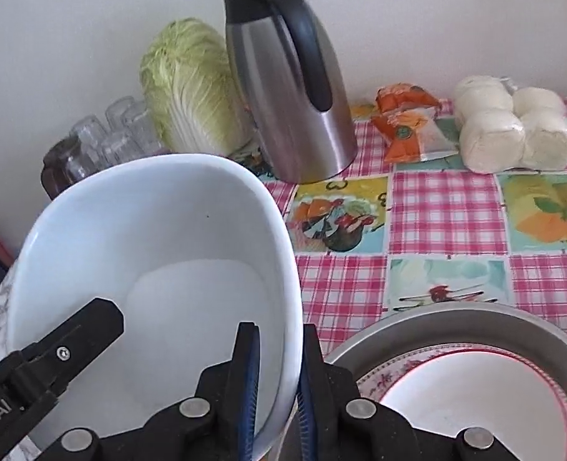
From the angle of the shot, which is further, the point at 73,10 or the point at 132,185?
the point at 73,10

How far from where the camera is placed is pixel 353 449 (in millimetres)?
70

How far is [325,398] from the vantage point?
84 mm

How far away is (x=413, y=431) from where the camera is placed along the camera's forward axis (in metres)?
0.069

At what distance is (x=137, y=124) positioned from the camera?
57.6 centimetres

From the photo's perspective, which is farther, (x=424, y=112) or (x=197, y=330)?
(x=424, y=112)

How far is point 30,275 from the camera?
0.128 meters

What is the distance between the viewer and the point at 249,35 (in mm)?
367

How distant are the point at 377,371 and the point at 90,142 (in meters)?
0.598

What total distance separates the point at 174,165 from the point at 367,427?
4.34 inches

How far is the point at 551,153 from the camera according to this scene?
350mm

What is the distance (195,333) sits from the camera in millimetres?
166

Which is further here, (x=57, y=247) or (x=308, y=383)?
(x=57, y=247)

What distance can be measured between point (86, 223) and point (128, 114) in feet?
1.701

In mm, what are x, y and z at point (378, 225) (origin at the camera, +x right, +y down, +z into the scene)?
(101, -6, 399)

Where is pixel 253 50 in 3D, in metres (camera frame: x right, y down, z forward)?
(-0.031, -0.192, 0.377)

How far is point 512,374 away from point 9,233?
1.620m
